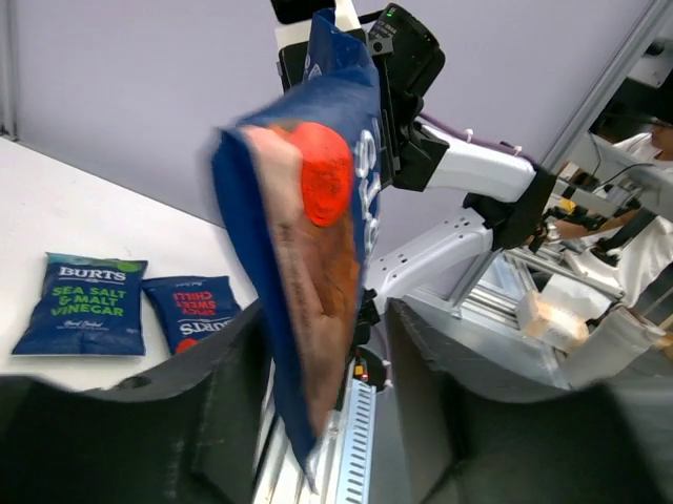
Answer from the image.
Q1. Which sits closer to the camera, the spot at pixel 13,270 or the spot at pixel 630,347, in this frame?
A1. the spot at pixel 13,270

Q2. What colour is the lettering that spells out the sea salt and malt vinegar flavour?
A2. The flavour lettering is green.

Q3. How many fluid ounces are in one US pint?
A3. 16 US fluid ounces

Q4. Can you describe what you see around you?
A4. A mostly dark blue snack packet is held up in front of me, and two more dark blue packets lie on a white surface to the left, one sea salt and malt vinegar and the other sweet chilli. White and black robot arm parts are on the right in front of a plain pale wall. Further back there are metal rails and someone in a light-coloured top.

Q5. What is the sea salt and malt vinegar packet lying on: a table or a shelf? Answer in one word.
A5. Table

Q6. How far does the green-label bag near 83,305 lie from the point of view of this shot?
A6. 51.4cm

